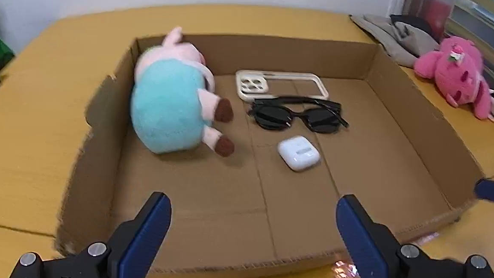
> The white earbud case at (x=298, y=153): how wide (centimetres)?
About 4.2 cm.
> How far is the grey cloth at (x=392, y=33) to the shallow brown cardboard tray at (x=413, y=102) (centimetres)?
About 41.4 cm.
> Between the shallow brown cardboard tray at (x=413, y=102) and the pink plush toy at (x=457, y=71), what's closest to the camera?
The shallow brown cardboard tray.
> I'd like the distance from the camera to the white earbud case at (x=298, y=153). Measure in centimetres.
About 30.6 cm.
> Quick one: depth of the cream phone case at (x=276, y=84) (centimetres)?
About 44.1 cm.
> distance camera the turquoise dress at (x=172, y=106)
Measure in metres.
About 0.264 m.
